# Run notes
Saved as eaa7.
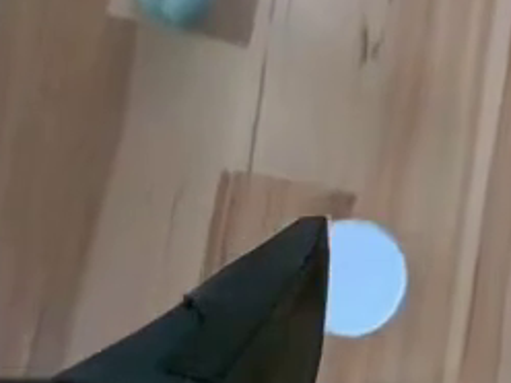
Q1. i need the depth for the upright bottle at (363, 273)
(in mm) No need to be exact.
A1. 160

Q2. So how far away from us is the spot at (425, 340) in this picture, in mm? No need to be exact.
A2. 219

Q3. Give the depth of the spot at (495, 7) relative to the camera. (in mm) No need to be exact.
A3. 221

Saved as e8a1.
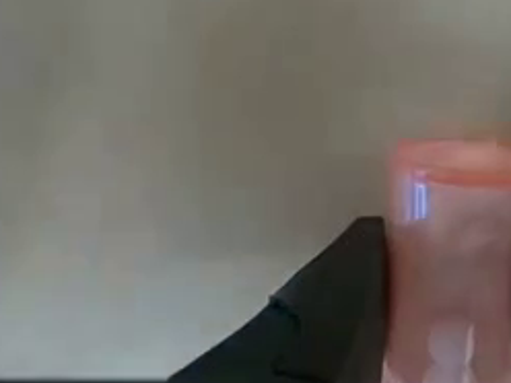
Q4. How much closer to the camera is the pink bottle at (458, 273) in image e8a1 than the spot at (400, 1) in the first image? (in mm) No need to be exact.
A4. 122

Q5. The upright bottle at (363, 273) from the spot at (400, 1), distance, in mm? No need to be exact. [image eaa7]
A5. 106

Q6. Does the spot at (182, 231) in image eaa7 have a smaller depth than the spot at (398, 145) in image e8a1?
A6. nope

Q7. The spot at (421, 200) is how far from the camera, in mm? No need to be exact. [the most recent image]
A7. 95

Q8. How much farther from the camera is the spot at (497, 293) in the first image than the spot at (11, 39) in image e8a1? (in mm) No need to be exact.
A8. 114

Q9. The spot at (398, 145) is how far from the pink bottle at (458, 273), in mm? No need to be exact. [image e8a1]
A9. 23

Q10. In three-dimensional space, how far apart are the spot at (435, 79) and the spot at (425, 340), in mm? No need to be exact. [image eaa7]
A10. 88

